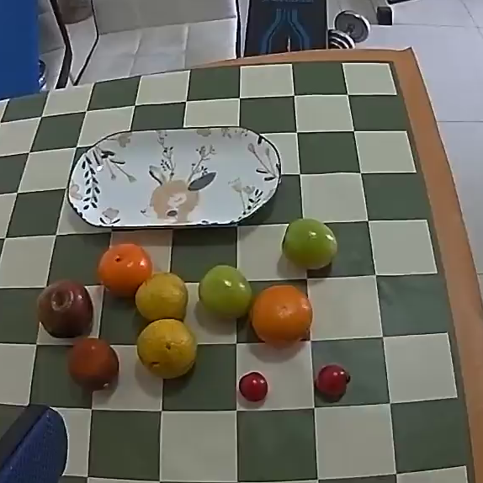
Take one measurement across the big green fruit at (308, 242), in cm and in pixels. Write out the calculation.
Real size ≈ 5.9 cm
Endpoints: (286, 231), (334, 255)
Size in pixels = √((334 - 286)² + (255 - 231)²) = 54 px
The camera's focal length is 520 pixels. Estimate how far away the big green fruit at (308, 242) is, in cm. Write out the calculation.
Depth = focal length · real size / size in pixels = 520 · 5.9 / 54 = 56.8 cm
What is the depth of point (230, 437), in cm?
50.5
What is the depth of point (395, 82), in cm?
75.0
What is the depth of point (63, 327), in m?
0.528
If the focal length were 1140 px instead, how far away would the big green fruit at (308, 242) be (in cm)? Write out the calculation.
Depth = focal length · real size / size in pixels = 1140 · 5.9 / 54 = 124.6 cm
